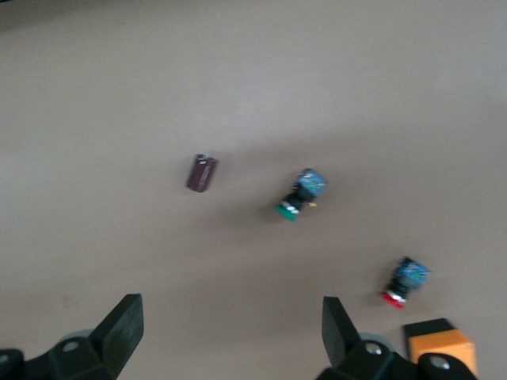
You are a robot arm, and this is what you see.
After a 41 cm push forward along its pointing axis, is the end effector still shy of the dark maroon cylinder? Answer yes or no.
=> No
Horizontal and vertical move so the jaws point at the dark maroon cylinder?
=> 5.9 cm to the left and 6.6 cm up
